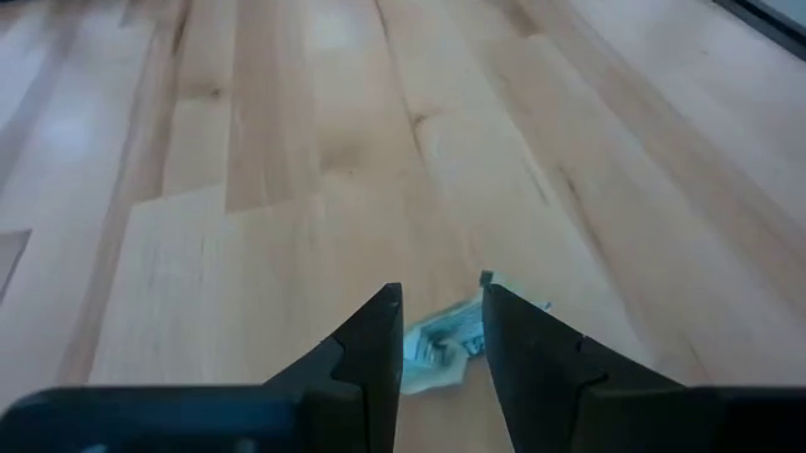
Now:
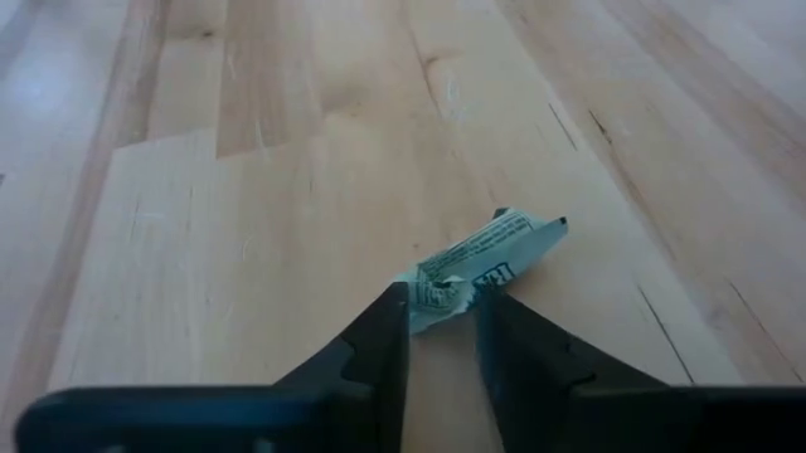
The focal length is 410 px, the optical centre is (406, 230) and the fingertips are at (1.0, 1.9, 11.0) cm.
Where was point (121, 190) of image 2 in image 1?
[139, 245]
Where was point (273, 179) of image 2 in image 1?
[278, 234]
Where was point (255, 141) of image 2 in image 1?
[261, 197]
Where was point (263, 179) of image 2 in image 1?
[269, 234]
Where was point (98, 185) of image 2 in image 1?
[118, 240]
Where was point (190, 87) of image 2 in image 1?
[201, 145]
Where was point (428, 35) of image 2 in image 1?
[417, 95]
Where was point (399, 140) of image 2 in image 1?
[390, 197]
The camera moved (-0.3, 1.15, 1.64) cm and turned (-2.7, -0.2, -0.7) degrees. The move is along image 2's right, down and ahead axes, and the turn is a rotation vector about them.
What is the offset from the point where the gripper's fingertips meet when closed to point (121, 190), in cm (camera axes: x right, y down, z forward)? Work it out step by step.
In image 1: (139, 245)
Lens distortion: small
Corrected for the turn = (139, 245) rotated by (2.7, 0.2, 0.7) degrees = (141, 222)
Parallax in y = 222 - 190 = 32 px
Pixels from centre = 222 - 230 = -8 px
Depth = (focal length * move down - pixels from centre * move ahead) / parallax = (410 * 1.15 - (-8) * 1.64) / 32 = (471.5 - (-13.12)) / 32 = 484.62 / 32 = 15.1 cm
Right of the camera ≈ -10.7 cm
Down from the camera ≈ -1.5 cm
Offset = (right, down, depth) - fingertips = (-10.7, -1.5, 15.1) - (1.0, 1.9, 11.0) = (-11.7, -3.4, 4.1) cm
Between the fingers? no
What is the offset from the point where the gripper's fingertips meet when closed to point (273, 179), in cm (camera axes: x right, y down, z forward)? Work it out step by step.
In image 1: (278, 234)
Lens distortion: small
Corrected for the turn = (278, 234) rotated by (2.7, 0.2, 0.7) degrees = (280, 213)
Parallax in y = 213 - 179 = 34 px
Pixels from centre = 213 - 230 = -17 px
Depth = (focal length * move down - pixels from centre * move ahead) / parallax = (410 * 1.15 - (-17) * 1.64) / 34 = (471.5 - (-27.88)) / 34 = 499.38 / 34 = 14.7 cm
Right of the camera = (x - centre x) * depth / focal length = (273 - 406) * 14.7 / 410 = -4.8 cm
Down from the camera = (y - centre y) * depth / focal length = (179 - 230) * 14.7 / 410 = -1.8 cm
Offset = (right, down, depth) - fingertips = (-4.8, -1.8, 14.7) - (1.0, 1.9, 11.0) = (-5.8, -3.7, 3.7) cm
Between the fingers? no
